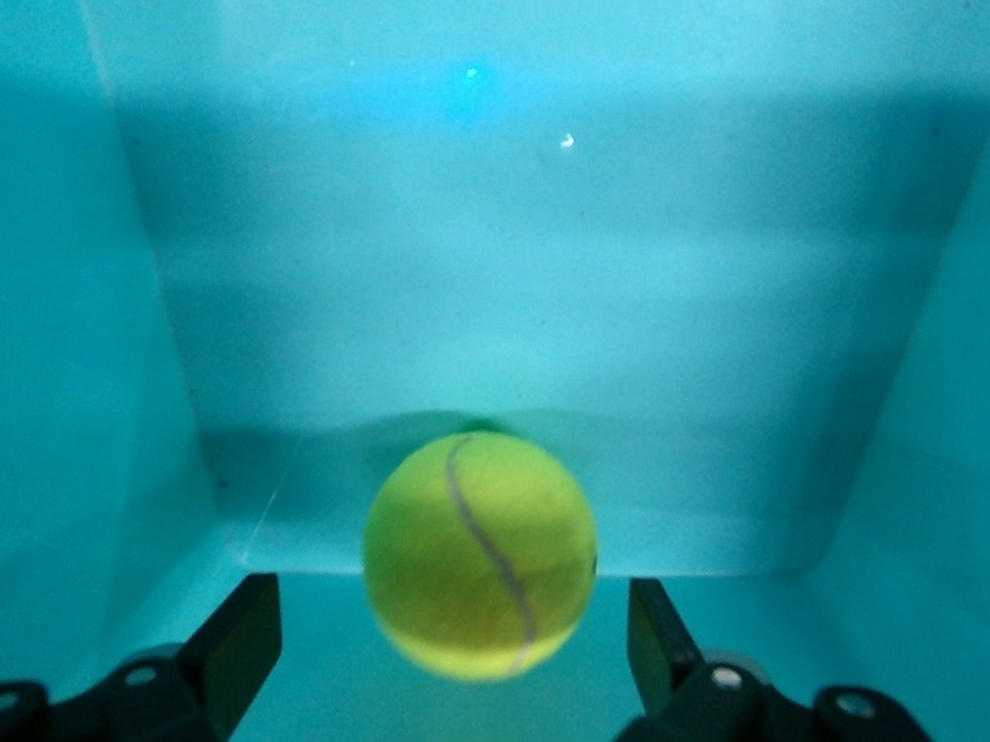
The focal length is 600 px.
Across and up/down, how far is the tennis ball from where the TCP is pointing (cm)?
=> Right 0.6 cm, up 1.8 cm.
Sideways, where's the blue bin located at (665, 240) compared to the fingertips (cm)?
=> Right 5.6 cm.
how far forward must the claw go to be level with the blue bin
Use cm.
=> Roughly 1.0 cm.
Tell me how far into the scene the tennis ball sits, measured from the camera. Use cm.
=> Roughly 15.8 cm.
